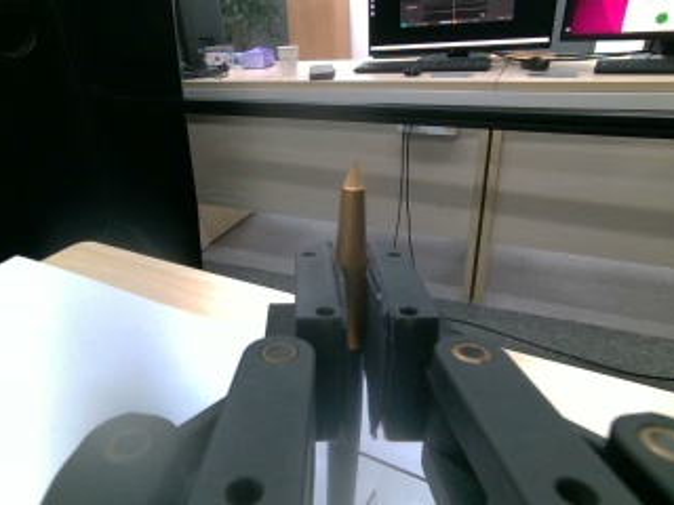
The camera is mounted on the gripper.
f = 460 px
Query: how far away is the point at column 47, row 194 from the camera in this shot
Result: I'd say 1.55 metres.
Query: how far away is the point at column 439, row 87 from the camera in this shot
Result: I'd say 1.29 metres.
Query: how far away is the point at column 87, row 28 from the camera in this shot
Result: I'd say 1.32 metres.
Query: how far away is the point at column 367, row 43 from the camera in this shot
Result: I'd say 1.70 metres.
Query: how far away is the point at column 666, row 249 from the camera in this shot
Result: I'd say 1.30 metres.
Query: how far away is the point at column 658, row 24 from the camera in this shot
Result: I'd say 1.32 metres.
